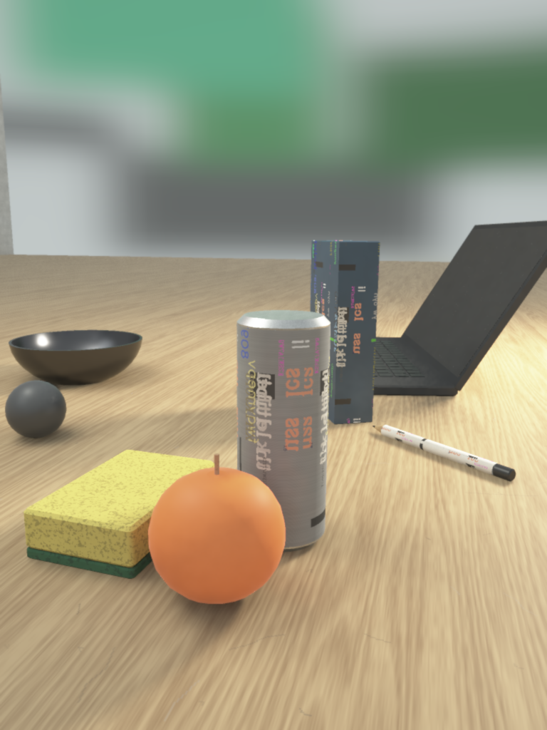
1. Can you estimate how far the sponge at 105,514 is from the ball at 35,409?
Approximately 22.5 centimeters.
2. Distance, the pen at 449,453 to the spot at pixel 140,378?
Approximately 42.2 centimeters.
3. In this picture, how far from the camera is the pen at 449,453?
Approximately 50.2 centimeters.
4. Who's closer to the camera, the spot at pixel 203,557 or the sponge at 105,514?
The spot at pixel 203,557.
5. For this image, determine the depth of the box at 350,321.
Approximately 58.0 centimeters.
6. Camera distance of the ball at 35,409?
Approximately 52.6 centimeters.
